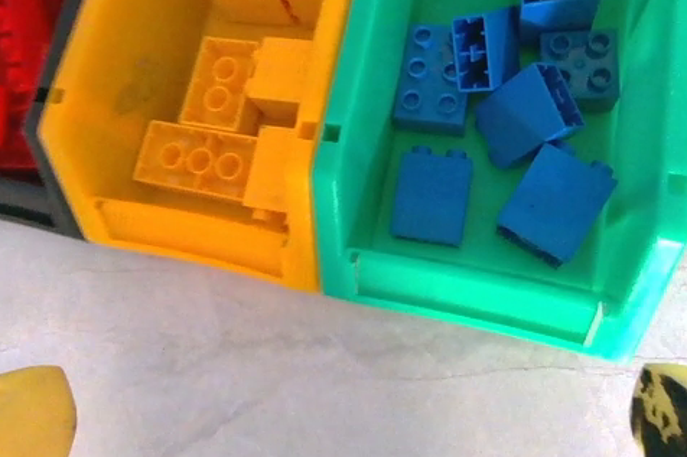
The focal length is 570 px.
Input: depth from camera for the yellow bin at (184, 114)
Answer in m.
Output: About 0.282 meters.
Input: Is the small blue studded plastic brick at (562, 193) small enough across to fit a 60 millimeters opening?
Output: Yes.
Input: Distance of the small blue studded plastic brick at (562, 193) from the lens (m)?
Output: About 0.222 meters.
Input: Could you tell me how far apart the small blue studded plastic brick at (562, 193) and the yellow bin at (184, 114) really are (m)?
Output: About 0.180 meters.
